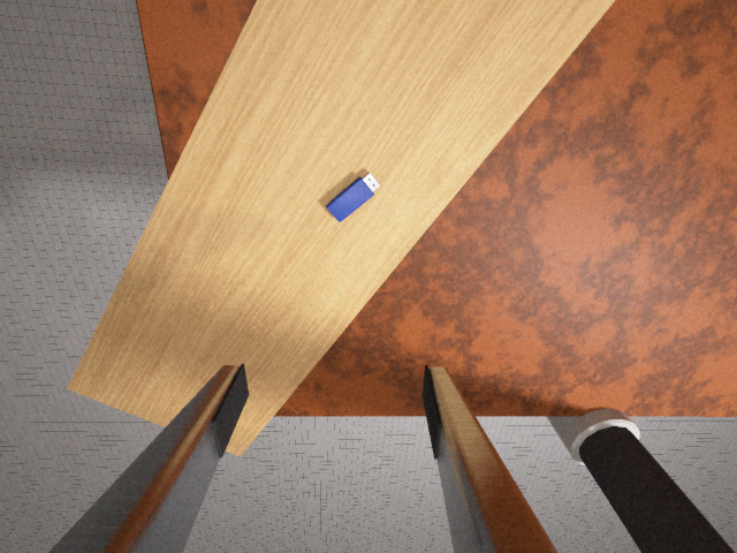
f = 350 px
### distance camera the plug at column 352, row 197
approximately 312 millimeters

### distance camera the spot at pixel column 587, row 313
approximately 392 millimeters

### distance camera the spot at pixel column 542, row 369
approximately 424 millimeters

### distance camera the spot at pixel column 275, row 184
approximately 312 millimeters

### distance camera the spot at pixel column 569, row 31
approximately 273 millimeters

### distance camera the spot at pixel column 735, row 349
approximately 427 millimeters

